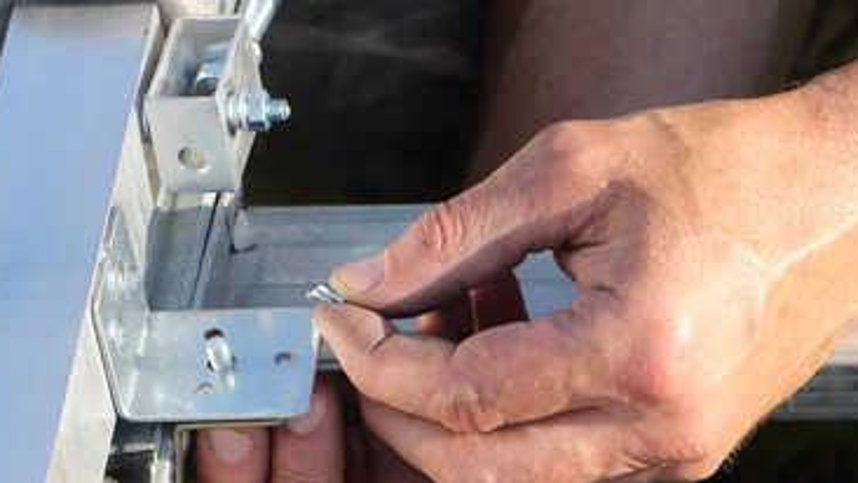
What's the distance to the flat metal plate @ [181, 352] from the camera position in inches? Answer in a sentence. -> It's roughly 28 in from the lens.
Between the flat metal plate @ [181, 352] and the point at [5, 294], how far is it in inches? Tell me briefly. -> ~3 in
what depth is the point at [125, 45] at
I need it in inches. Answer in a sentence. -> It's 28 in away.
